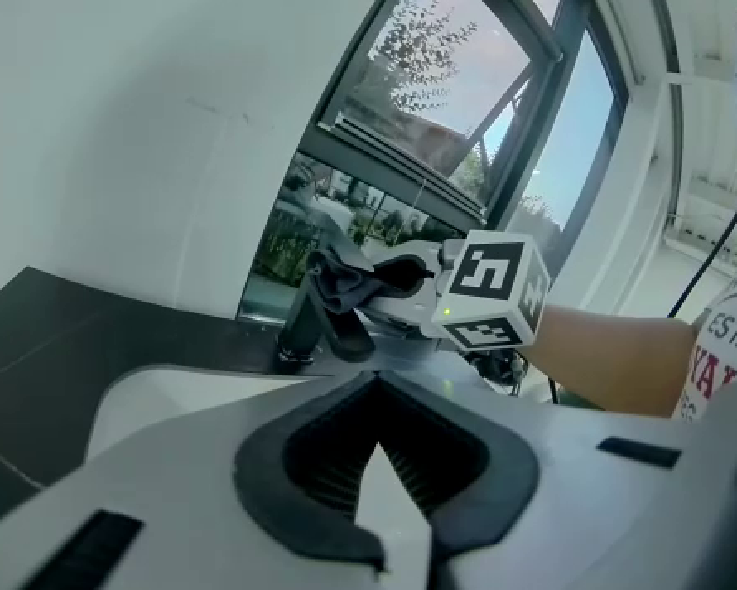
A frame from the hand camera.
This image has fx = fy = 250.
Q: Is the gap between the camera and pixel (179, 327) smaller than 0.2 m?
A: No
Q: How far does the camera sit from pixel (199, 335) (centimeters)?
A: 30.3 cm
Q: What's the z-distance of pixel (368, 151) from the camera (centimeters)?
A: 58.0 cm
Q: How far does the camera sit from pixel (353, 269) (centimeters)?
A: 26.4 cm
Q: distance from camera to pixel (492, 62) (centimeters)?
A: 58.2 cm
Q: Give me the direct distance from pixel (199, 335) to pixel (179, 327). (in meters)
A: 0.029 m
